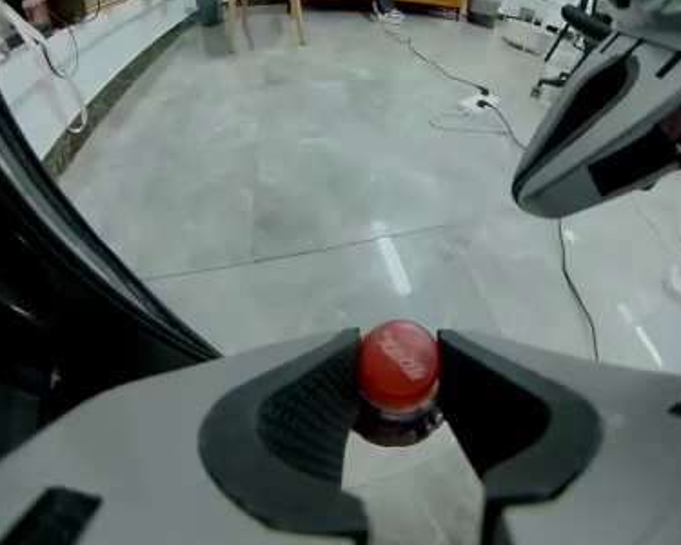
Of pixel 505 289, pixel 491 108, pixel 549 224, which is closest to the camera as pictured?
pixel 505 289

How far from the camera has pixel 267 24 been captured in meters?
1.570

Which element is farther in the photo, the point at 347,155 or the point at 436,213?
the point at 347,155

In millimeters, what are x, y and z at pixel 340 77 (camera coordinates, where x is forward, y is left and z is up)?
(1026, 33, 857)

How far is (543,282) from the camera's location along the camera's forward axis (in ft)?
1.712

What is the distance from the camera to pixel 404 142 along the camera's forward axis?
0.773 metres

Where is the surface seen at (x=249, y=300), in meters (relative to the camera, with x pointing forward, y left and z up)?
(0.541, 0.173, -0.056)

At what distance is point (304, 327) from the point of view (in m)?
0.513

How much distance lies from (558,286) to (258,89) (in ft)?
4.090

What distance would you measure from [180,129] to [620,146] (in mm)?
1115

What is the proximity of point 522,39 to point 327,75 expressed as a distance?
197.0 cm

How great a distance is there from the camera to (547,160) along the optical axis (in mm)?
101

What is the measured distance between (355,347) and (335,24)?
237.2cm

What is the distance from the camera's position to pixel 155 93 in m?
1.003

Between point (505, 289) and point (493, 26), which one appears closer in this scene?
point (505, 289)

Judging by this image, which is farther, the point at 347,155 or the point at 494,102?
the point at 494,102

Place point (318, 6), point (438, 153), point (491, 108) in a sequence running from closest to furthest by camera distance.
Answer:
point (438, 153), point (491, 108), point (318, 6)

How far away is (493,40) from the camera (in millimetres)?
1557

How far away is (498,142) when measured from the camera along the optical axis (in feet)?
2.542

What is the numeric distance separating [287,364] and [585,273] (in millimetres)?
740

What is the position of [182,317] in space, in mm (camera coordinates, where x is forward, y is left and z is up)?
(526, 302, -95)

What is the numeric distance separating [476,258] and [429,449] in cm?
38.6

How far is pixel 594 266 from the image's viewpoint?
1.725 feet
